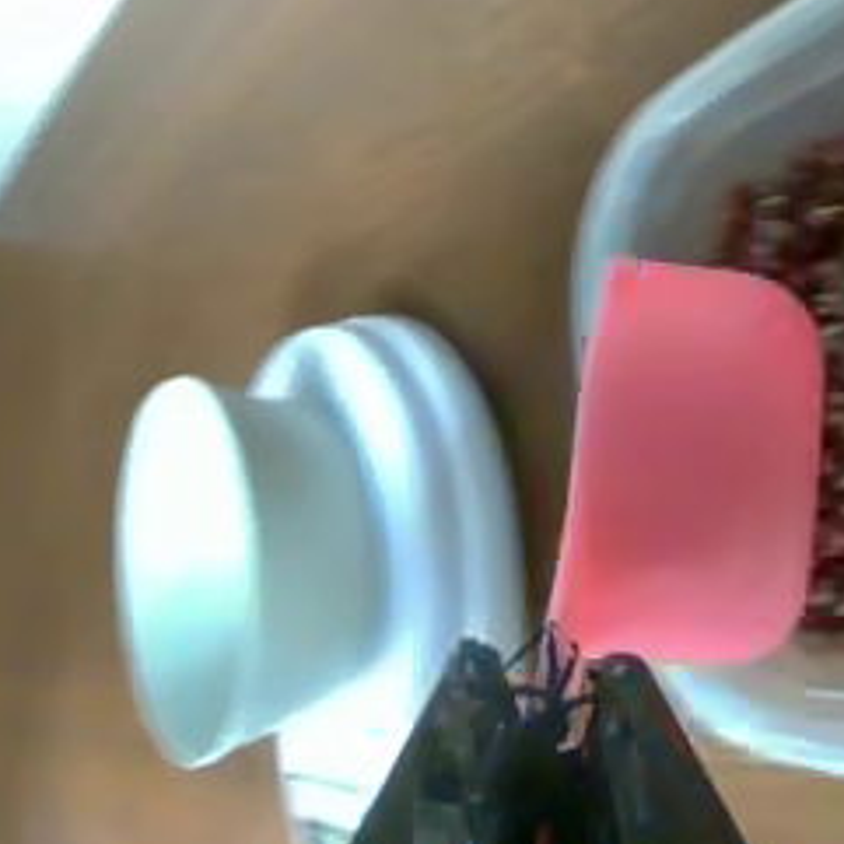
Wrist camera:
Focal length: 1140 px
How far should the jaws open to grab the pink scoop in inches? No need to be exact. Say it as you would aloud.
one inch

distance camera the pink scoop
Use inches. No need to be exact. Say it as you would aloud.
four inches

